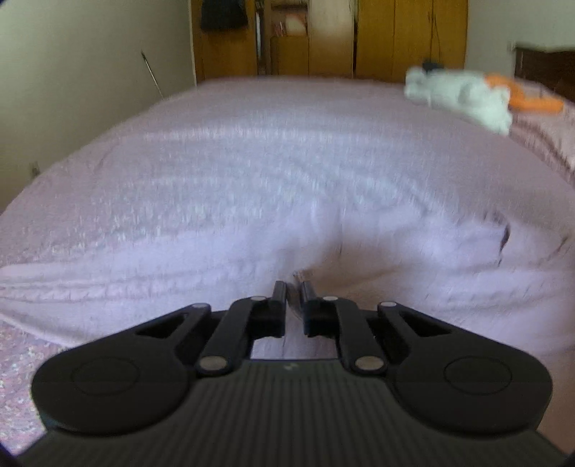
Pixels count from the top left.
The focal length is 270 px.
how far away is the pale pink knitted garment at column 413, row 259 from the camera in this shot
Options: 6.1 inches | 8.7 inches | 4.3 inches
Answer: 8.7 inches
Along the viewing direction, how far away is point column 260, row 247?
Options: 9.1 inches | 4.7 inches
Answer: 9.1 inches
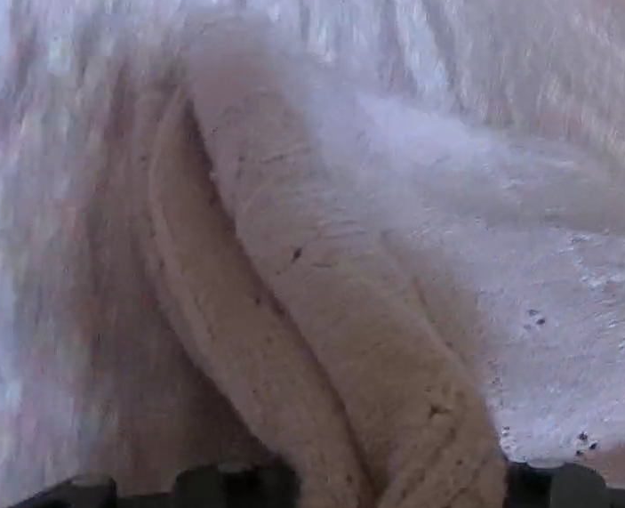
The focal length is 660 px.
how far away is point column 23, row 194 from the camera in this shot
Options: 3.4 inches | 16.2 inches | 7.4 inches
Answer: 7.4 inches
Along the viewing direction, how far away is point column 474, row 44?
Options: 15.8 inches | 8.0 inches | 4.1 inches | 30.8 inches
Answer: 15.8 inches
